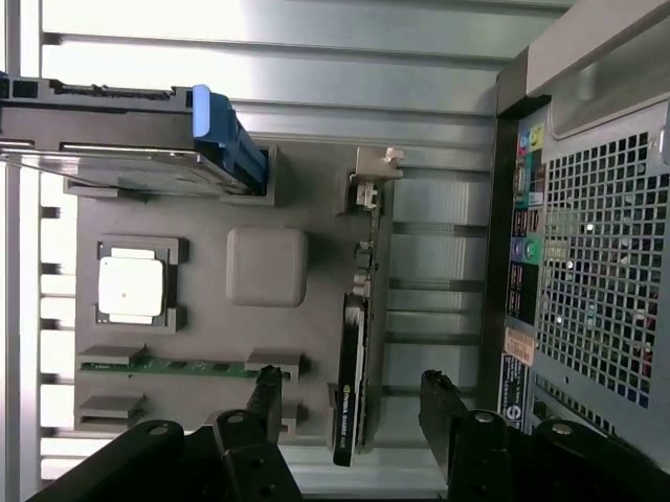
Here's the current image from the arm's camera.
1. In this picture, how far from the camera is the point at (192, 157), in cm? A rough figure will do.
roughly 14 centimeters
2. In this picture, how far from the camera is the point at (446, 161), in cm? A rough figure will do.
roughly 29 centimeters
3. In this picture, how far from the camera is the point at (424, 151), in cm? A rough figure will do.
roughly 29 centimeters
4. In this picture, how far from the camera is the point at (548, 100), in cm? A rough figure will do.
roughly 24 centimeters
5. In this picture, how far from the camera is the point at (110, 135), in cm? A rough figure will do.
roughly 14 centimeters
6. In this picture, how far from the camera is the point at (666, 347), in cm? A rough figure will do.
roughly 15 centimeters
